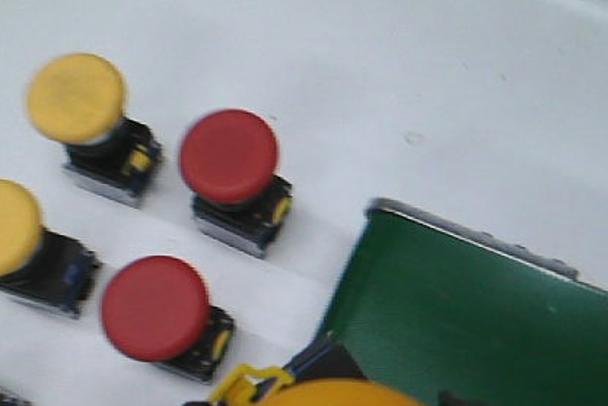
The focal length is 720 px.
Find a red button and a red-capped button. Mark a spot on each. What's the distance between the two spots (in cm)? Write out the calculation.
Red button: pixel (229, 152), depth ≈ 26.9 cm
Red-capped button: pixel (155, 303), depth ≈ 25.3 cm
Offset in the image plane ≈ 6.1 cm
Depth offset = 26.9 - 25.3 = 1.6 cm
Straight-line distance = sqrt(offset in the image plane^2 + depth offset^2) = sqrt(6.1^2 + 1.6^2) = 6.3 cm
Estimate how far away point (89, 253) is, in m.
0.317
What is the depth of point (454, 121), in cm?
35.5
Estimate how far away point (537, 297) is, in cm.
25.9
